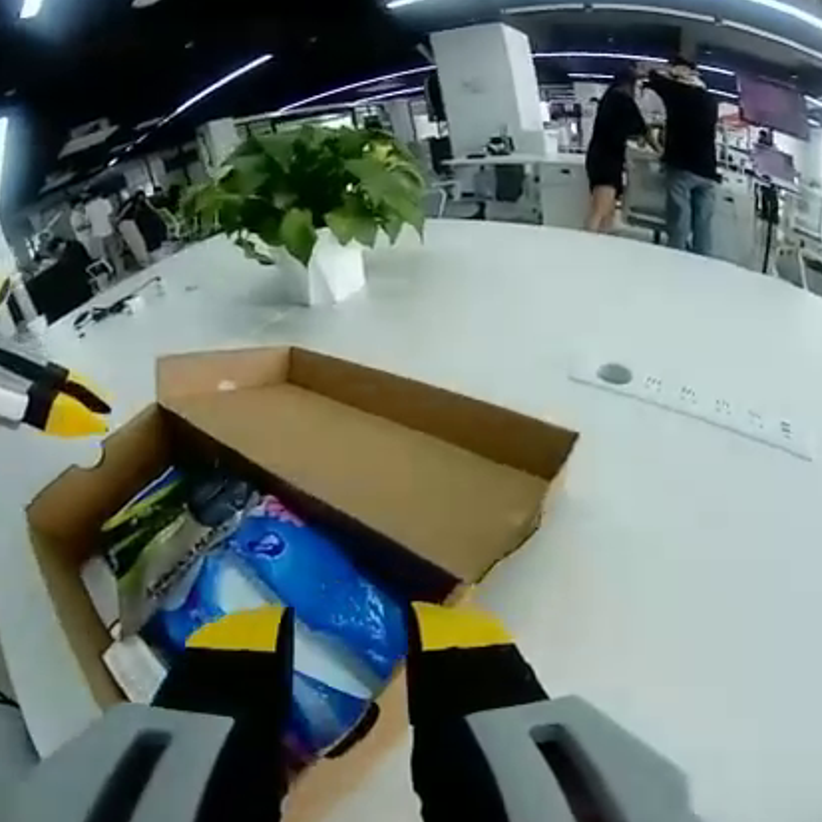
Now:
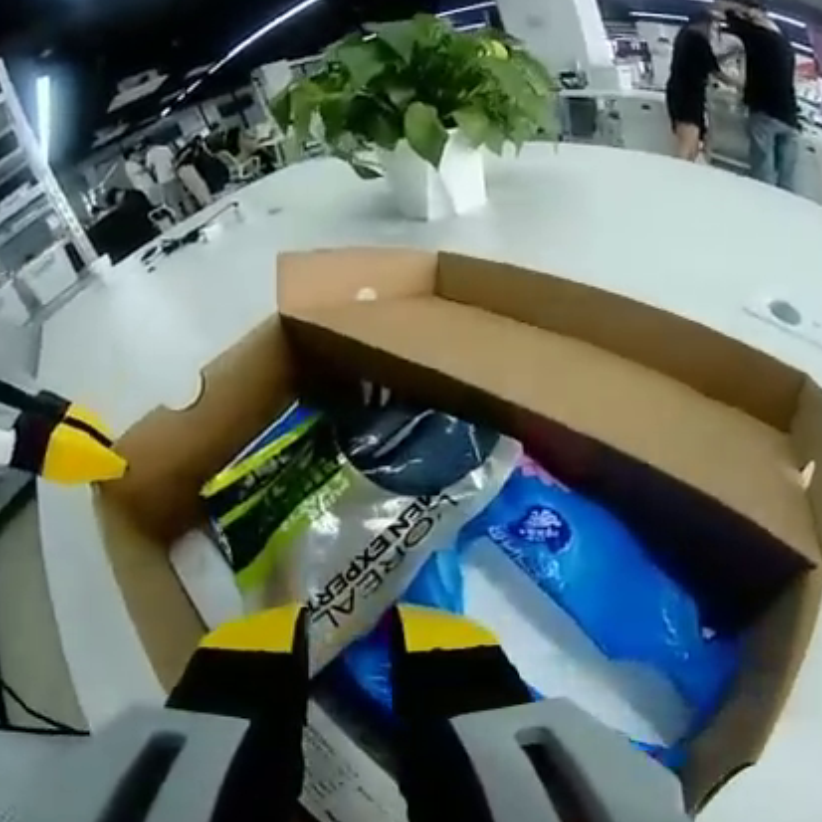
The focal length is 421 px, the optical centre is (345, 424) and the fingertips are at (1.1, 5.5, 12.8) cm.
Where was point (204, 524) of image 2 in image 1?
[102, 551]
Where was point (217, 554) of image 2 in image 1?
[110, 571]
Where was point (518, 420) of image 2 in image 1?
[280, 488]
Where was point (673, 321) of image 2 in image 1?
[460, 401]
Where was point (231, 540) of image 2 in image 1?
[119, 563]
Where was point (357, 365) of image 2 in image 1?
[206, 446]
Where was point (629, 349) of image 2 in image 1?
[424, 424]
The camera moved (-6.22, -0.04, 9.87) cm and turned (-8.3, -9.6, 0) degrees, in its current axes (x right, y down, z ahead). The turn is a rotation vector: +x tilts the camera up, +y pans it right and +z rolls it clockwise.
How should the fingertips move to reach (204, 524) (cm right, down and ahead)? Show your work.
Same point in image 1: (102, 551)
Lens distortion: too large to triangulate
Estimated depth ≈ 23.7 cm
Right of the camera ≈ -8.5 cm
Down from the camera ≈ 6.0 cm
Offset = (right, down, depth) - fingertips = (-8.5, 6.0, 23.7) - (1.1, 5.5, 12.8) = (-9.6, 0.5, 10.9) cm
Would closing now pinch that exact spot? no
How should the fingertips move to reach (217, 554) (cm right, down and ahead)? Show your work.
Same point in image 1: (110, 571)
Lens distortion: too large to triangulate
Estimated depth ≈ 21.6 cm
Right of the camera ≈ -7.0 cm
Down from the camera ≈ 7.2 cm
Offset = (right, down, depth) - fingertips = (-7.0, 7.2, 21.6) - (1.1, 5.5, 12.8) = (-8.1, 1.7, 8.8) cm
Would closing now pinch that exact spot? no
